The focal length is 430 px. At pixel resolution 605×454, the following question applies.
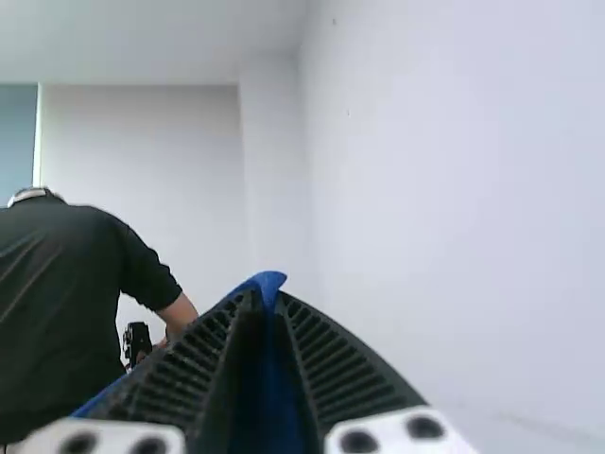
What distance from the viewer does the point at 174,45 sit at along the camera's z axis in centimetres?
116.6

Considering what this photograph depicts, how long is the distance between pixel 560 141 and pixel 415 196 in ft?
0.872

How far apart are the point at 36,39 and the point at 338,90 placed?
802mm

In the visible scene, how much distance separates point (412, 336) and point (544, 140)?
0.378 metres

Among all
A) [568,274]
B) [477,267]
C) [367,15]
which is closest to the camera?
[568,274]

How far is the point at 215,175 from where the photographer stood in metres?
1.374

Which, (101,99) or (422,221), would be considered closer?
(422,221)

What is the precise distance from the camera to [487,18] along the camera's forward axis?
18.30 inches

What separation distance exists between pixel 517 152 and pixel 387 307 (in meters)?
0.398

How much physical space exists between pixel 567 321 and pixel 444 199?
219mm

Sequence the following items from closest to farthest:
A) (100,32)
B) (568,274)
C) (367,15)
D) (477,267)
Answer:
(568,274), (477,267), (367,15), (100,32)

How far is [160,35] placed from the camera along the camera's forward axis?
3.684ft

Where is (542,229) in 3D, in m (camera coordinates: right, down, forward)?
(0.232, 0.007, 0.408)

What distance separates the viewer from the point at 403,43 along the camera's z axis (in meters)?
0.647

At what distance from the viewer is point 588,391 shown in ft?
1.203

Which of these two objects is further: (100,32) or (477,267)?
(100,32)

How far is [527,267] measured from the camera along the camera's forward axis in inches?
16.90

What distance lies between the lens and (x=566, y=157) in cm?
37.7

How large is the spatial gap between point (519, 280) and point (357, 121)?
485 millimetres

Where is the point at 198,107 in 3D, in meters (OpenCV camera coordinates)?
(-0.315, -0.367, 1.382)

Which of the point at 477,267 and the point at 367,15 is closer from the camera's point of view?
the point at 477,267

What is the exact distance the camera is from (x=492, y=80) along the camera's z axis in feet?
1.517

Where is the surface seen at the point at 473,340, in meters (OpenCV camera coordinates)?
(0.214, 0.144, 0.525)
